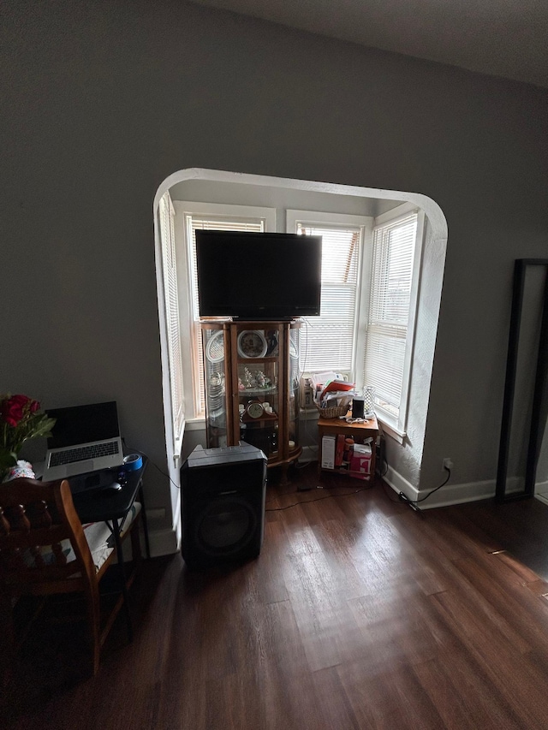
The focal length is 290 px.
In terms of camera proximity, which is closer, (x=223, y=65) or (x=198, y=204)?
(x=223, y=65)

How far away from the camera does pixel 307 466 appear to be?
273 centimetres

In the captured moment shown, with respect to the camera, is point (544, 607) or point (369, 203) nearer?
point (544, 607)

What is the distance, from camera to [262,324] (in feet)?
6.95

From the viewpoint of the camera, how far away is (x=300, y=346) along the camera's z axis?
2.56m

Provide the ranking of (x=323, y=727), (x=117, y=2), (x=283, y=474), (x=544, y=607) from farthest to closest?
(x=283, y=474) > (x=544, y=607) > (x=117, y=2) > (x=323, y=727)

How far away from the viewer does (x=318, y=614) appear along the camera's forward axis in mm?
1406

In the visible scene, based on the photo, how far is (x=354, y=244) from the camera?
9.00 feet

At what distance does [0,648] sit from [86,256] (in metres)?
1.74

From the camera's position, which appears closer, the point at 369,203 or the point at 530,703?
the point at 530,703

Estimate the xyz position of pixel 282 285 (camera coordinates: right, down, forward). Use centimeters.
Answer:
(6, -58, 212)

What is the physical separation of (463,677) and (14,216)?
2.66 m

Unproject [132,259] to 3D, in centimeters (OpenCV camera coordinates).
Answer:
(-68, -51, 140)

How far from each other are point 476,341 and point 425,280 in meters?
0.55

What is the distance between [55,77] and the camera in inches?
46.9

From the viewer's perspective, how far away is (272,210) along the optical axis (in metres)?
2.44

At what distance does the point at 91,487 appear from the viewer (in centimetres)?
126

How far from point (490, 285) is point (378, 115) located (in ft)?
4.11

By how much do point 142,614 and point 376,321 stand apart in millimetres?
2633

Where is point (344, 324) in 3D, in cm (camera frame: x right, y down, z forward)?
(69, -39, 285)

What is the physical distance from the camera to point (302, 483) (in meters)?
2.46

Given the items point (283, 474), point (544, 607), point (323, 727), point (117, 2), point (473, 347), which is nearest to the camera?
point (323, 727)

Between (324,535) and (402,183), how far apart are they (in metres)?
2.20
